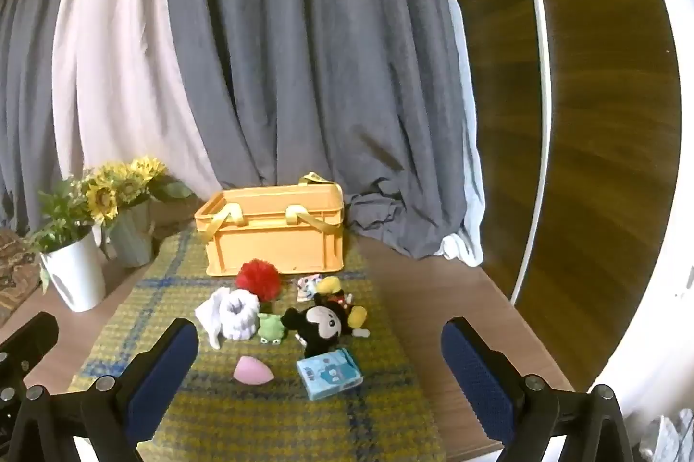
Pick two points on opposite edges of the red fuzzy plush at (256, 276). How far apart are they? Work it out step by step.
True span ≈ 7.8 cm
Edge pixels: (241, 267), (279, 290)
Span in the image = √((279 − 241)² + (290 − 267)²) = 44 px
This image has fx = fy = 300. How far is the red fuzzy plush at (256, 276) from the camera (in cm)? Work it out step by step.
Distance = focal length × true span / span in the image = 300 × 7.8 / 44 = 53.2 cm
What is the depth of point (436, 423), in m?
0.28
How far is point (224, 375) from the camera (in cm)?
36.2
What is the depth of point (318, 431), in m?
0.28
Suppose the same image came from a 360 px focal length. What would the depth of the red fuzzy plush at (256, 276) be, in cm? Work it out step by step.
Distance = focal length × true span / span in the image = 360 × 7.8 / 44 = 63.8 cm
